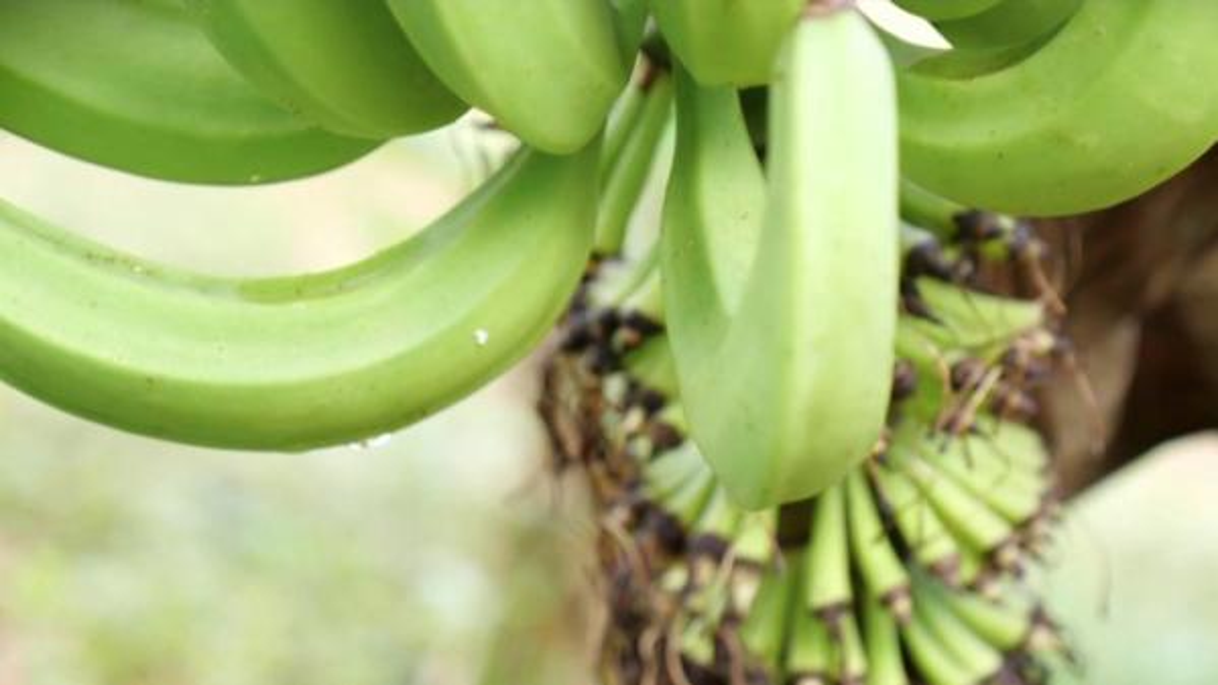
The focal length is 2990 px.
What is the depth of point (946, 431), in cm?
104.9
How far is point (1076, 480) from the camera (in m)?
1.247
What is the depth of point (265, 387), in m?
0.779
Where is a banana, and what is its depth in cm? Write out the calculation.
Position in the image: (787, 267)
Edges: (767, 503), (812, 11)
Apparent size = √((812 − 767)² + (503 − 11)²) = 494 px
True size ≈ 11.6 cm
Depth = focal length × true size ÷ apparent size = 2990 × 11.6 ÷ 494 = 70.2 cm
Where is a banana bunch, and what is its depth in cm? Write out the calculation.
Position in the image: (850, 539)
Edges: (602, 523), (1050, 462)
Apparent size = √((1050 − 602)² + (523 − 462)²) = 452 px
True size ≈ 16.1 cm
Depth = focal length × true size ÷ apparent size = 2990 × 16.1 ÷ 452 = 106.5 cm
